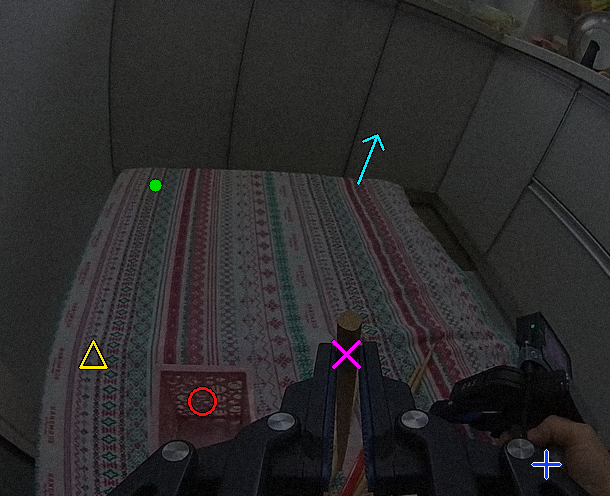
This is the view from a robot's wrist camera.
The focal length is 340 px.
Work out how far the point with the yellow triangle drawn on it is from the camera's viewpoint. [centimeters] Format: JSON {"result_cm": 32.1}
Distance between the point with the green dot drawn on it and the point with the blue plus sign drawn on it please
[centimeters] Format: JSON {"result_cm": 64.6}
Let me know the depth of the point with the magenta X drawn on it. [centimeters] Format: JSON {"result_cm": 11.8}
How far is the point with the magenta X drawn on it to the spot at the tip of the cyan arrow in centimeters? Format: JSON {"result_cm": 110.2}
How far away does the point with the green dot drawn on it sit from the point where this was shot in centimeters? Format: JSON {"result_cm": 58.3}
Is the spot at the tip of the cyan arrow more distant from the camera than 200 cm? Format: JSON {"result": false}
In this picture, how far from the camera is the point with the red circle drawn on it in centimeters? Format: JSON {"result_cm": 27.1}
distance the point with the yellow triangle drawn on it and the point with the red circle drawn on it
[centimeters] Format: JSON {"result_cm": 15.9}
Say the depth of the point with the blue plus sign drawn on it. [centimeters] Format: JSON {"result_cm": 4.9}
